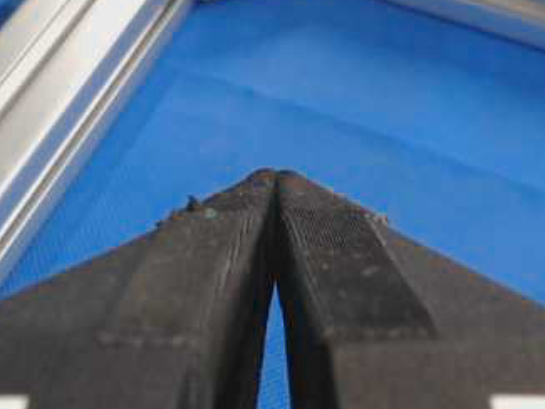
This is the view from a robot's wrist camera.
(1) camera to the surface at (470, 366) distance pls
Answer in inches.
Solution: 2.9in or so.
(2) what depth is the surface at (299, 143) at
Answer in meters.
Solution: About 0.277m.
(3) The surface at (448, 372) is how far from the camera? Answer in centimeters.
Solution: 7.4cm, roughly.
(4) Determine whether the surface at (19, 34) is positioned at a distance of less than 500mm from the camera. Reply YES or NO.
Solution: YES
